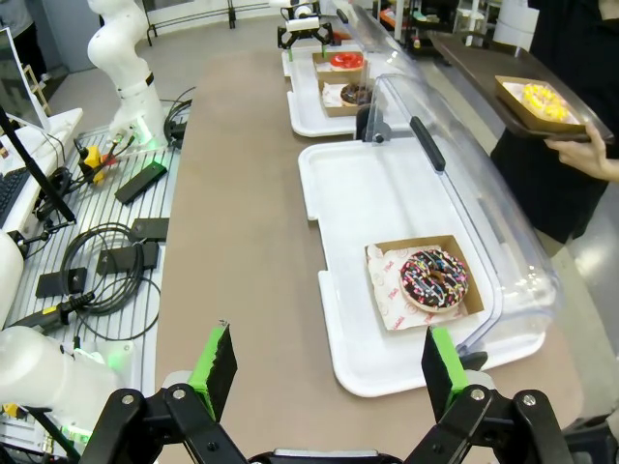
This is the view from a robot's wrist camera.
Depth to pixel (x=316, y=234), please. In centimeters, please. It's roughly 55.5 cm from the lens.
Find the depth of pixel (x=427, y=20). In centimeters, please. I'd say 267.9 cm.
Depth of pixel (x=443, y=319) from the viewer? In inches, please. Roughly 17.2 in.
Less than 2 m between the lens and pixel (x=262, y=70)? yes
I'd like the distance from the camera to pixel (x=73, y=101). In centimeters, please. I'd say 261.6 cm.
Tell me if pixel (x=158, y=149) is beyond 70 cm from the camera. yes
